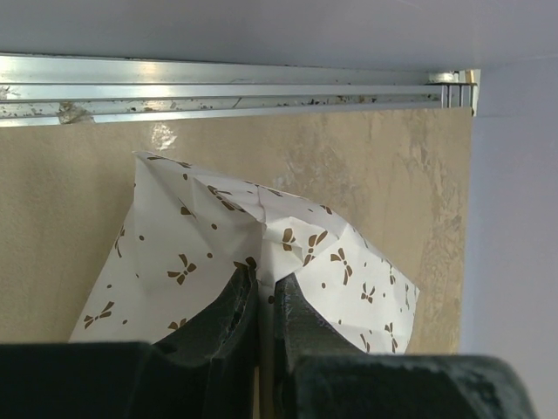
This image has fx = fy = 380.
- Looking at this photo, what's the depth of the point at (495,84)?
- about 487 millimetres
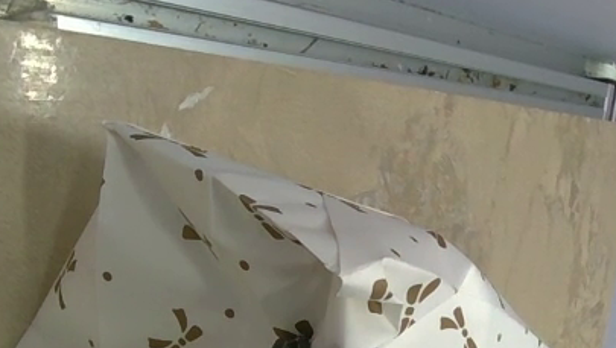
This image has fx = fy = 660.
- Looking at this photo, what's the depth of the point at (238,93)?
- about 248 millimetres
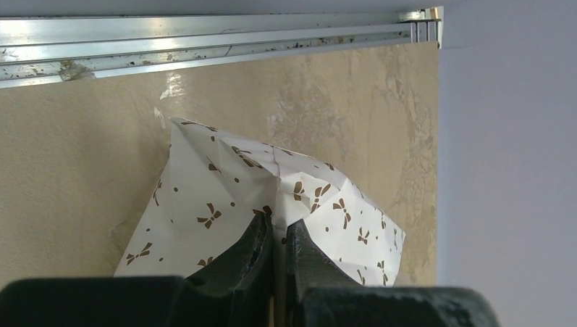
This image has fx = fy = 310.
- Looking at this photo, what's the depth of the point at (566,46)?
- about 373 millimetres
